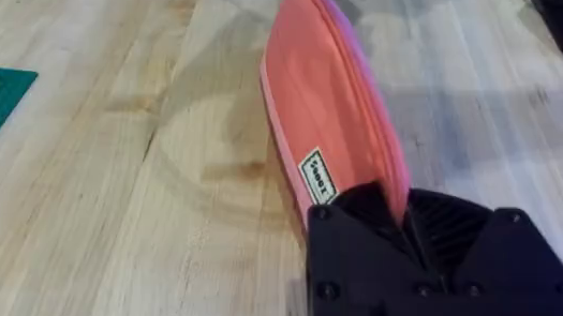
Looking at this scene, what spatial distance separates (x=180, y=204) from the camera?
27.8 cm

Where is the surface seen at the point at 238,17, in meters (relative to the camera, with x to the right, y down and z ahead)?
(-0.043, -0.143, 0.399)

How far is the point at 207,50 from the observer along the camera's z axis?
37.0 centimetres

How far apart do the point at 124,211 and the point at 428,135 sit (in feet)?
0.782

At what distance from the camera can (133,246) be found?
0.260 metres

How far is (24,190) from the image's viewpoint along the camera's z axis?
28.4cm

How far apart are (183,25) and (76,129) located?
0.147 meters

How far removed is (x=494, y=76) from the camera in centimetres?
35.7

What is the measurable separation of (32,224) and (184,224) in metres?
0.100

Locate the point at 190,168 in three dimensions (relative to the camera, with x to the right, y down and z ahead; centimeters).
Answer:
(-6.7, 0.8, 29.5)

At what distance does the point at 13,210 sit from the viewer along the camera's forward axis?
0.275 m

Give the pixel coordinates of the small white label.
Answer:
(314, 176)

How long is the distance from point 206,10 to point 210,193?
0.216 metres

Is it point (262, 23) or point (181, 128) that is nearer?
point (181, 128)

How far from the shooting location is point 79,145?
0.306 meters

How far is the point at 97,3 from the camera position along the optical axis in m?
0.407

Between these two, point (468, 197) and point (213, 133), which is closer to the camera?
point (468, 197)

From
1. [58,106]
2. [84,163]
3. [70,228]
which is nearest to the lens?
[70,228]
